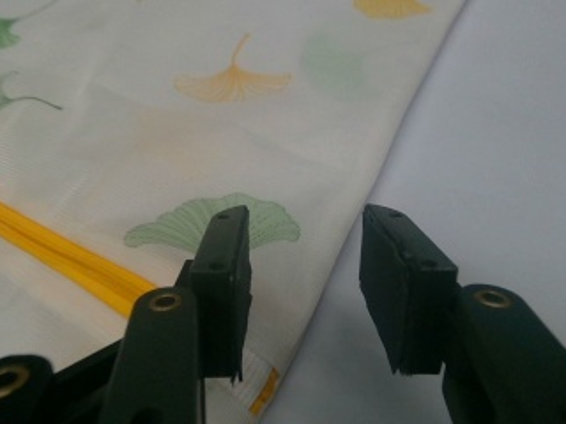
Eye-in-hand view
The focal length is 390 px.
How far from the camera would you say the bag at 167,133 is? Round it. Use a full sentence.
The bag at 167,133 sits 8 in from the camera.
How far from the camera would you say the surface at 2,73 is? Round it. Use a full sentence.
The surface at 2,73 sits 9 in from the camera.
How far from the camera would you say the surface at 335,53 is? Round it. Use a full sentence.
The surface at 335,53 sits 8 in from the camera.
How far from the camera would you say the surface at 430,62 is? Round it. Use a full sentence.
The surface at 430,62 sits 8 in from the camera.
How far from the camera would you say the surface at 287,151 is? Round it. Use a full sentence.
The surface at 287,151 sits 7 in from the camera.
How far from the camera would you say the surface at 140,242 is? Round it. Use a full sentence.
The surface at 140,242 sits 6 in from the camera.
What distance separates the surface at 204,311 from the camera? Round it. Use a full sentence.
The camera is separated from the surface at 204,311 by 3 in.
